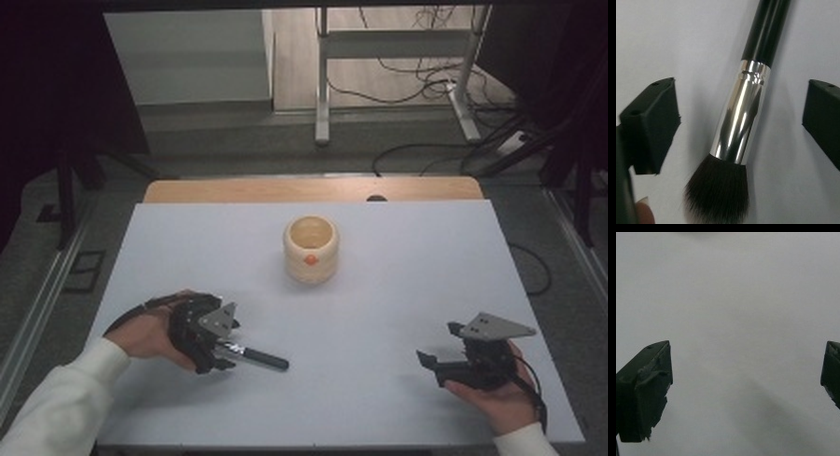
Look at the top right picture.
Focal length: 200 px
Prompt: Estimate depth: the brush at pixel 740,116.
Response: around 101 mm

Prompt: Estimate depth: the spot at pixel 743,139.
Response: around 101 mm

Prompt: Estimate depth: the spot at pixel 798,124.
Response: around 113 mm

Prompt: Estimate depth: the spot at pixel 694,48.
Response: around 122 mm

